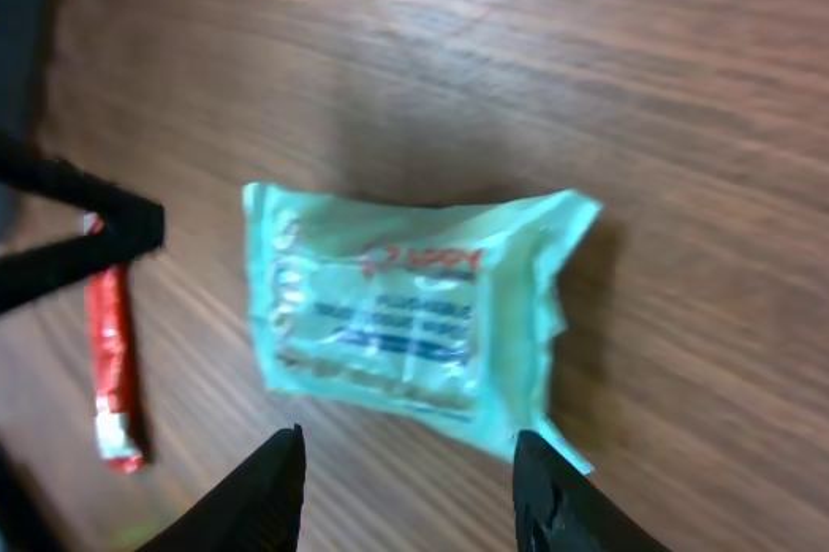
[request] Is the red wrapper positioned to the left or right of the gripper in this frame?
[A] right
[B] left
[reply] [B]
[request] Along the approach axis only, how far from the fingertips to the teal packet?
[A] 3.1 centimetres
[B] 22.5 centimetres
[C] 11.6 centimetres
[D] 6.0 centimetres
[reply] [D]
[request] how far do I still have to push forward to be even with the red wrapper
[A] 31.6 centimetres
[B] 14.7 centimetres
[reply] [B]
